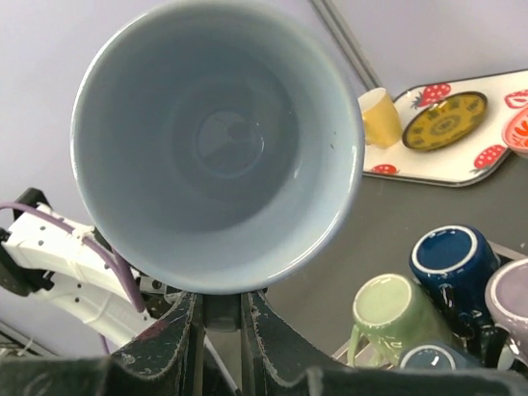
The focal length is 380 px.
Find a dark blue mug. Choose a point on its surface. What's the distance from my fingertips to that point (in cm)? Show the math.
Where the fingertips would meet: pixel (225, 285), depth ≈ 14.9 cm
Dark blue mug: pixel (454, 262), depth ≈ 40.2 cm
Forward = object depth - fingertip depth = 40.2 - 14.9 = 25.3 cm
Right of the fingertips ≈ 23.9 cm
Down from the fingertips ≈ 1.0 cm
Distance = sqrt(forward^2 + right^2 + down^2) = sqrt(25.3^2 + 23.9^2 + 1.0^2) = 34.8 cm
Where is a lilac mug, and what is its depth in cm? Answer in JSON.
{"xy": [514, 289], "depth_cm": 34.1}
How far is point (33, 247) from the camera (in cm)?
40.3
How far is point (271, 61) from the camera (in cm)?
12.5
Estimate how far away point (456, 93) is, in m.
0.72
